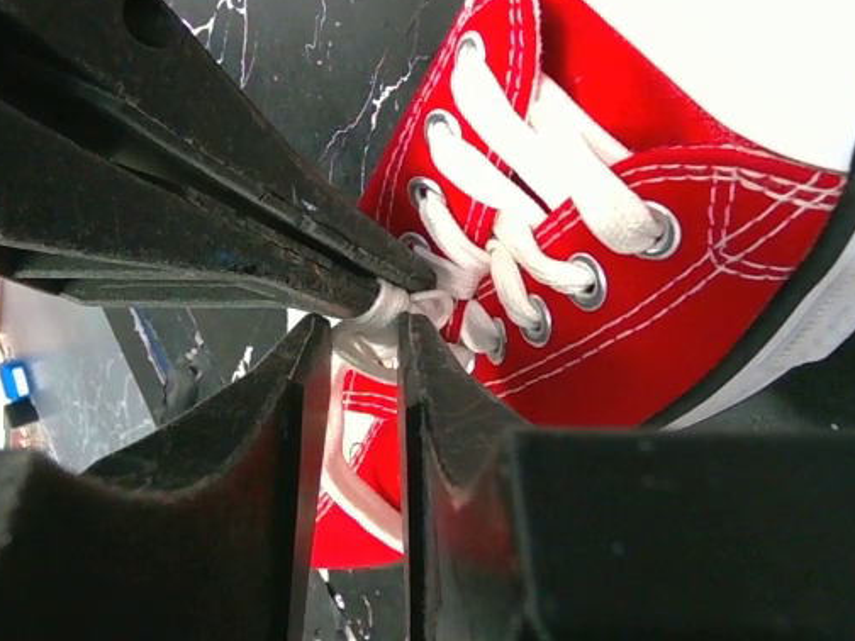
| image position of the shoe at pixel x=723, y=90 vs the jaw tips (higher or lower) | higher |
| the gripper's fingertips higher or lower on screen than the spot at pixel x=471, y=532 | higher |
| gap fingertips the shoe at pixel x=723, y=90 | 81 millimeters |
